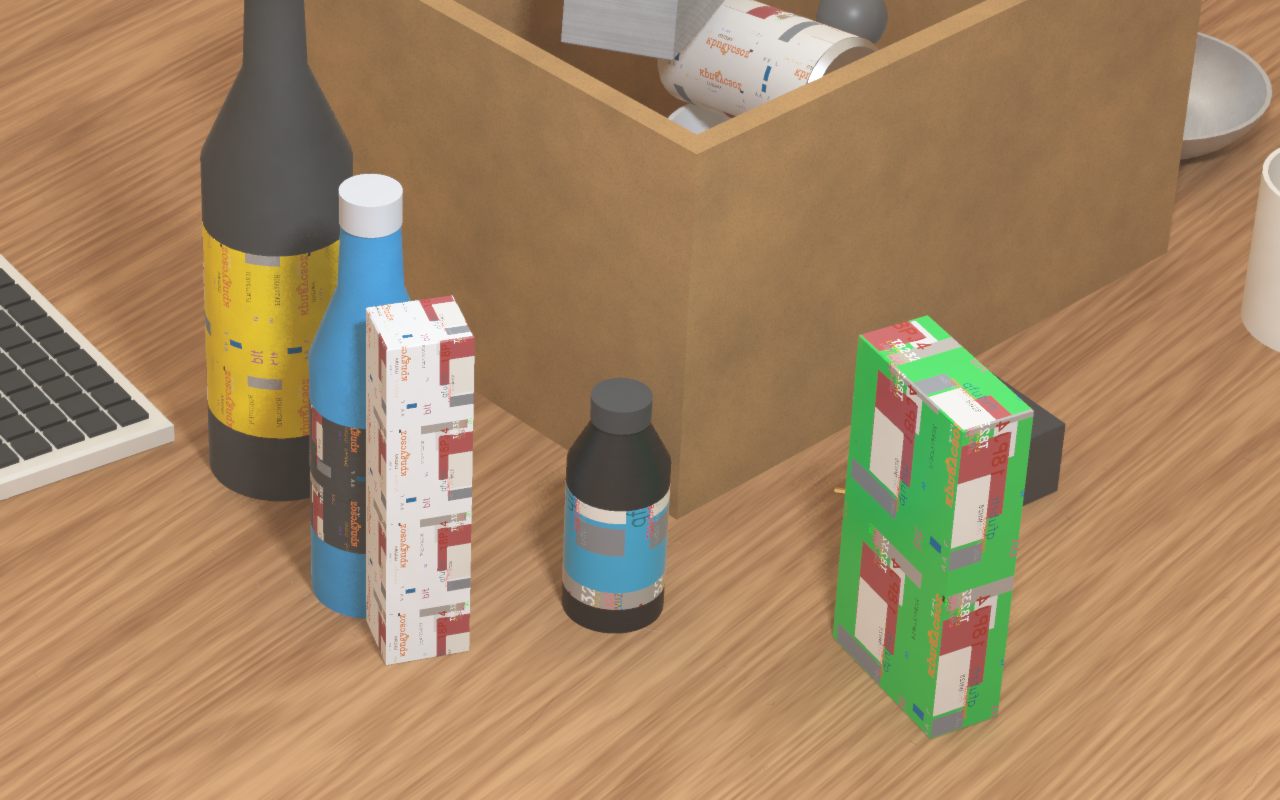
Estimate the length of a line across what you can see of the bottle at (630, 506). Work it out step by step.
True size ≈ 5.0 cm
Edges: (565, 503), (668, 508)
Size in the image = √((668 − 565)² + (508 − 503)²) = 103 px
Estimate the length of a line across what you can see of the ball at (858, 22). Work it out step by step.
True size ≈ 3.8 cm
Edges: (818, 22), (887, 22)
Size in the image = 887 − 818 = 69 px
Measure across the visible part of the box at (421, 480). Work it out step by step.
True size ≈ 5.2 cm
Edges: (366, 480), (471, 480)
Size in the image = 471 − 366 = 105 px
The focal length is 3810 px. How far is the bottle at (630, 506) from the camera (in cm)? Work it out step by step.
Distance from the camera = focal length × true size / size in the image = 3810 × 5.0 / 103 = 185.0 cm
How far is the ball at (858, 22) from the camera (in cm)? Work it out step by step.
Distance from the camera = focal length × true size / size in the image = 3810 × 3.8 / 69 = 209.8 cm
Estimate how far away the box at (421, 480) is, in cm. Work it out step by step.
Distance from the camera = focal length × true size / size in the image = 3810 × 5.2 / 105 = 188.7 cm
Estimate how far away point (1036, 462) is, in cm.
198.5
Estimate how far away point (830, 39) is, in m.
2.058
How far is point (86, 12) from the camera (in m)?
2.397
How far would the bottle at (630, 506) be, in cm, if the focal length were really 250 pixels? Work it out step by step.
Distance from the camera = focal length × true size / size in the image = 250 × 5.0 / 103 = 12.1 cm
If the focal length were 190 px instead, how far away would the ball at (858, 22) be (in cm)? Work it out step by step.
Distance from the camera = focal length × true size / size in the image = 190 × 3.8 / 69 = 10.5 cm
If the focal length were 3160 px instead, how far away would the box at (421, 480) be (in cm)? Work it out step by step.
Distance from the camera = focal length × true size / size in the image = 3160 × 5.2 / 105 = 156.5 cm
